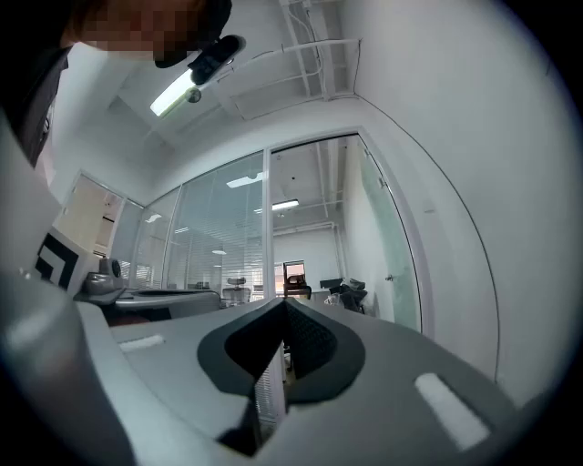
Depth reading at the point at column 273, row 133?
1.29m
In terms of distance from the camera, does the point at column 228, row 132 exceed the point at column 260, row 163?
yes
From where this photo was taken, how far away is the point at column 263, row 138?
1.31m
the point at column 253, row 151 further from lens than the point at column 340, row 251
no
